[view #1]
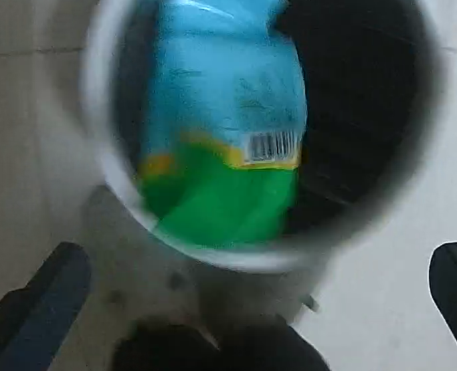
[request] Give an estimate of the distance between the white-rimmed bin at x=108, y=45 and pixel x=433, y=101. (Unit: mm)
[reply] 233
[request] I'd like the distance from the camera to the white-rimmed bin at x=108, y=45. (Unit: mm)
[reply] 253
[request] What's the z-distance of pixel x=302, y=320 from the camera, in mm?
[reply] 712
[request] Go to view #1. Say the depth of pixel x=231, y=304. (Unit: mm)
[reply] 664
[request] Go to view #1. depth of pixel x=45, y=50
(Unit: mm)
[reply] 474
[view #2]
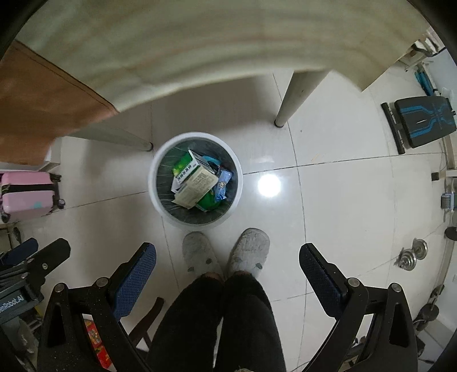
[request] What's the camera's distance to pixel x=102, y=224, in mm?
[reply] 745
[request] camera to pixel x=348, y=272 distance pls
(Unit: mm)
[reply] 649
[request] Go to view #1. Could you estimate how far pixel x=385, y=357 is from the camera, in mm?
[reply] 817
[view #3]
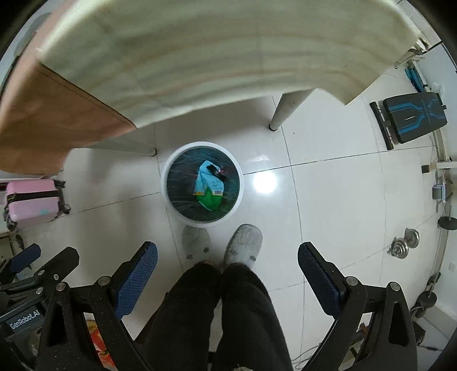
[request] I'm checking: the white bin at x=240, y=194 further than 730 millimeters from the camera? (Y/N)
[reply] N
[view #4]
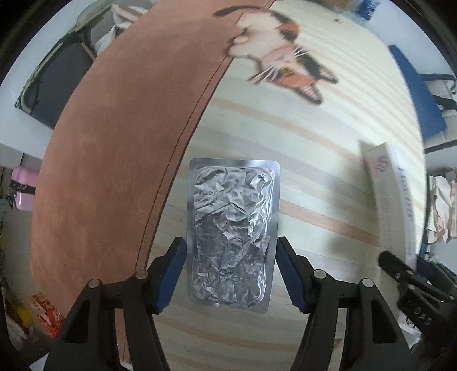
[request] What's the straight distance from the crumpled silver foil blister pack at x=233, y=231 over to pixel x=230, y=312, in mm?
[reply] 121
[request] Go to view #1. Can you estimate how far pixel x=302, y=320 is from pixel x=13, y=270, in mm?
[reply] 499
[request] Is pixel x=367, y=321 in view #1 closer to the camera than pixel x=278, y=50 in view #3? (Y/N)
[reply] N
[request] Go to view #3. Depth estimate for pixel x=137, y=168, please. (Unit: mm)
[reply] 778
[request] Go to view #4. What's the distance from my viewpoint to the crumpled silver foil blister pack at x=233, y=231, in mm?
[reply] 131
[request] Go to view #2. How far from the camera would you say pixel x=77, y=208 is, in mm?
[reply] 765
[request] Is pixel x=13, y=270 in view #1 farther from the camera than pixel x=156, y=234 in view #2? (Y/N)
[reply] N
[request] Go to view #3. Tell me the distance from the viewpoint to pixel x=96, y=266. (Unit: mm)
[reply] 818
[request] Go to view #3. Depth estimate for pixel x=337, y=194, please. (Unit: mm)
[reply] 726
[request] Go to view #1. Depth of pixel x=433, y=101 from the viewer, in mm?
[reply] 267
